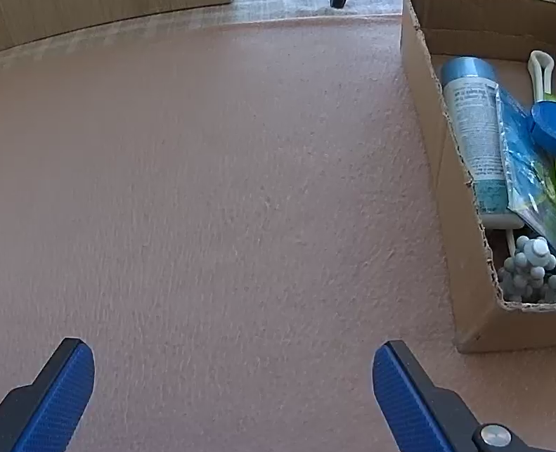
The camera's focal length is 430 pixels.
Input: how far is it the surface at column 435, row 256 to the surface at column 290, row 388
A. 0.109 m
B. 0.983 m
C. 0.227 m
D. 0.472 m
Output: A. 0.109 m
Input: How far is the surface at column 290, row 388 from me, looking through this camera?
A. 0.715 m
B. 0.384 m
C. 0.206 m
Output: C. 0.206 m
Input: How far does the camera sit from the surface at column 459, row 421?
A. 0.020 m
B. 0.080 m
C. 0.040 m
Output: B. 0.080 m
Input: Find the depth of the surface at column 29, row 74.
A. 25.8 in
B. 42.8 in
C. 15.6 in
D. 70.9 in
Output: C. 15.6 in
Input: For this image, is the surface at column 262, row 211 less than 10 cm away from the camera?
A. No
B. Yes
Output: A. No
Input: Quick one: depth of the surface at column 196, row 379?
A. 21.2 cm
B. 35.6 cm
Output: A. 21.2 cm
